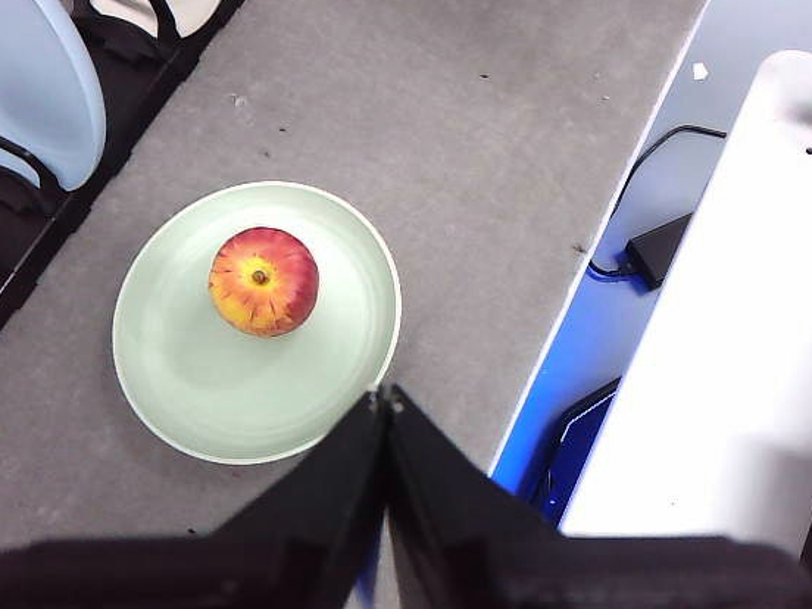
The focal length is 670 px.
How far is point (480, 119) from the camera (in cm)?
51.9
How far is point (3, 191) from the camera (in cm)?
52.4
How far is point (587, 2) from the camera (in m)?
0.55
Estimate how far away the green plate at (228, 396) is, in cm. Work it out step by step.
Real span ~ 20.1 cm
Edge pixels: (148, 424), (361, 215)
Apparent span = sqrt((361 - 148)**2 + (424 - 215)**2) = 298 px
Depth = focal length * real span / apparent span = 670 * 20.1 / 298 = 45.2 cm
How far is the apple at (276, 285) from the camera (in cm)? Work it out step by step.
Real span ~ 7.1 cm
Edge pixels: (212, 264), (315, 298)
Apparent span = sqrt((315 - 212)**2 + (298 - 264)**2) = 108 px
Depth = focal length * real span / apparent span = 670 * 7.1 / 108 = 44.0 cm
